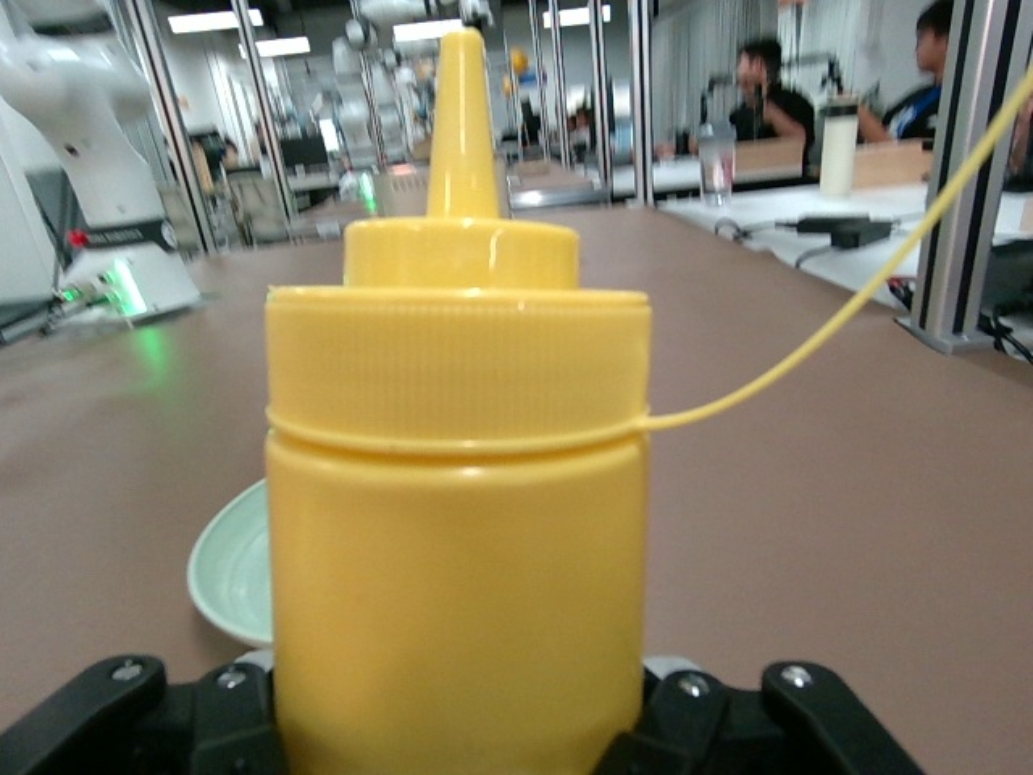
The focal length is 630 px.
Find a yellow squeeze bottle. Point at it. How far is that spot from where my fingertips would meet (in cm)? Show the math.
Where the fingertips would meet: at (479, 617), depth ≈ 16.4 cm
Yellow squeeze bottle: at (457, 451), depth ≈ 7.6 cm
Forward = object depth - fingertip depth = 7.6 - 16.4 = -8.8 cm
Right of the fingertips ≈ 0.3 cm
Down from the fingertips ≈ -5.2 cm
Total distance = √(forward² + right² + down²) = √((-8.8)² + 0.3² + (-5.2)²) = 10.2 cm
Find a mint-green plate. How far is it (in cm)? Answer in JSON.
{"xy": [228, 569], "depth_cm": 33.4}
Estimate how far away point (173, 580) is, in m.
0.353
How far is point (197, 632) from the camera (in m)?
0.311
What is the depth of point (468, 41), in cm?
9.6
